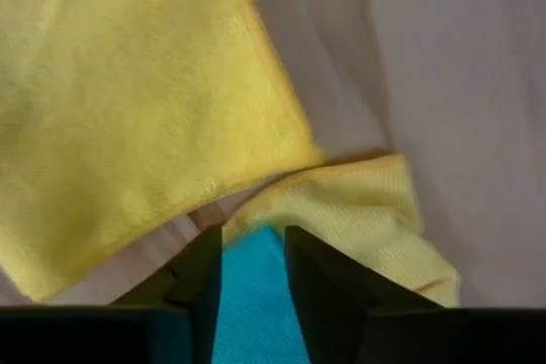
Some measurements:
Is the yellow towel located at (x=101, y=110) left or right of the gripper, and by how much (inches)? Leave out the unit. Use signs: + is right. -2.6
Is the teal blue towel located at (x=259, y=338) left or right of the gripper, and by how much (inches)? Leave out the unit. Use signs: + is right. +0.2
Find how much the yellow towel located at (x=101, y=110) is above or below the end effector axis, per the wrist camera. In inches, please. Leave out the unit. Positive means down. -1.5
fingertips to the yellow towel located at (x=101, y=110), forward component along the tool axis only (inches)? Leave out the unit. 1.9
What's the approach-axis offset to the teal blue towel located at (x=259, y=338) from the fingertips (inches)? Leave out the unit. 1.2
